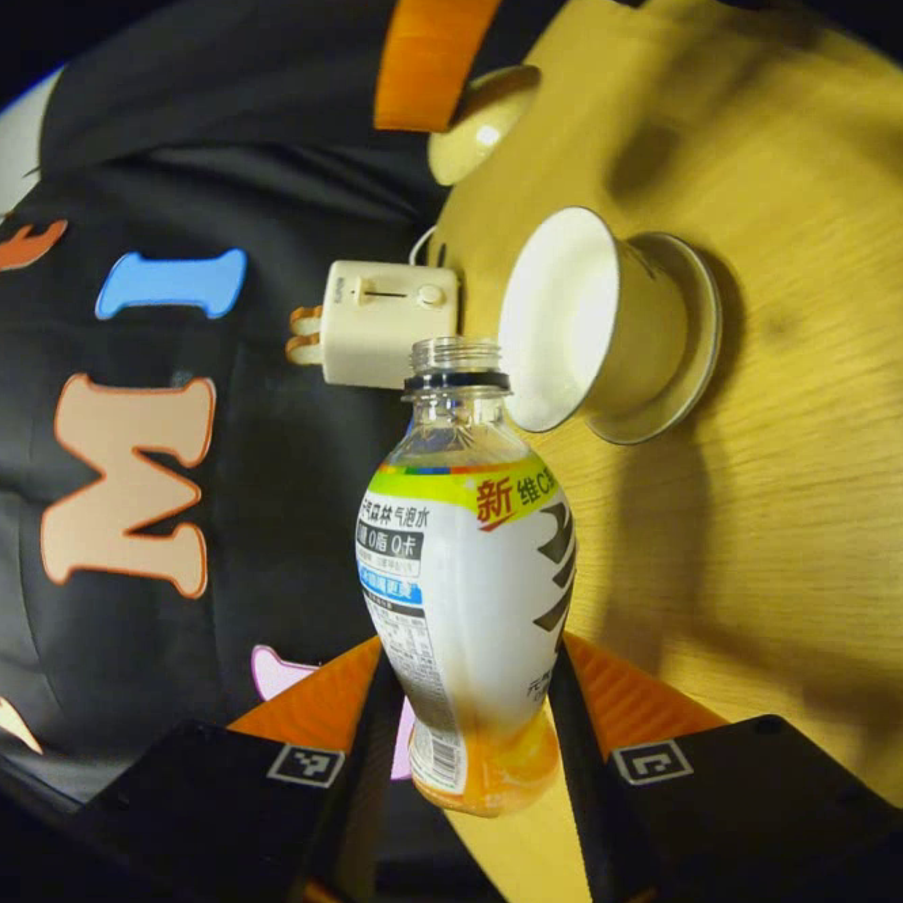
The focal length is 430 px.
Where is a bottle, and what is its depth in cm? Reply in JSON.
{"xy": [467, 549], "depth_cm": 8.9}
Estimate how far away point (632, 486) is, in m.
0.183
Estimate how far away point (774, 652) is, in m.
0.101
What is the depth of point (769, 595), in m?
0.109
